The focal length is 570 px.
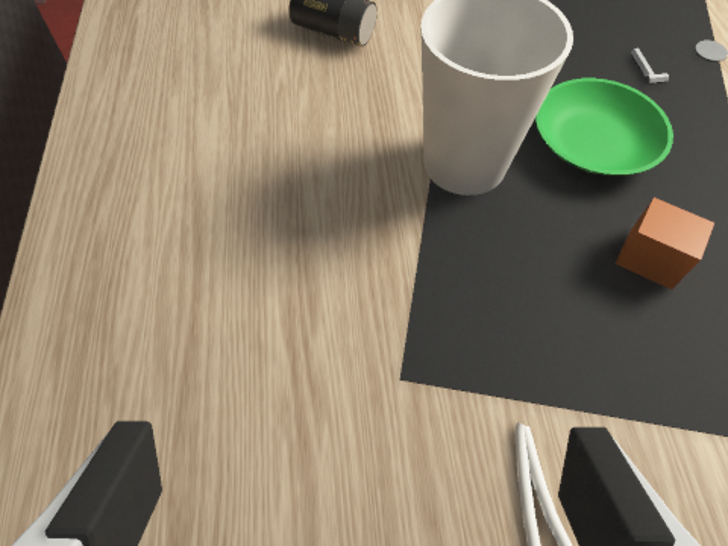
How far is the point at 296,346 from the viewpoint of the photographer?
0.31 metres

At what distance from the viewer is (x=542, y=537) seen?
265mm

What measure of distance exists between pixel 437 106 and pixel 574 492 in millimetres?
256

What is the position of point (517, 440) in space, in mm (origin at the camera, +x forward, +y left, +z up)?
(283, -77, -84)

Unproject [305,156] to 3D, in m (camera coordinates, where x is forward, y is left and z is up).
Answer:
(0.386, 0.040, 0.079)

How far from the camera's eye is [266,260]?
0.34 m

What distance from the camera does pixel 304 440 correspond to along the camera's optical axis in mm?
287

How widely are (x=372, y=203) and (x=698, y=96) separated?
26.2 cm

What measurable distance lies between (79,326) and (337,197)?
0.563 feet

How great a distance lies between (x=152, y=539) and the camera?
0.26 m

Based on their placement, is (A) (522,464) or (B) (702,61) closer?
(A) (522,464)

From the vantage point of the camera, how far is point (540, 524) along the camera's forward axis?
0.27 metres

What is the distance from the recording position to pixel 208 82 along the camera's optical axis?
0.42 meters

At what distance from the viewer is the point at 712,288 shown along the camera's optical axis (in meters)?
0.33

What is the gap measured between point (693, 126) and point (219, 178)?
334mm
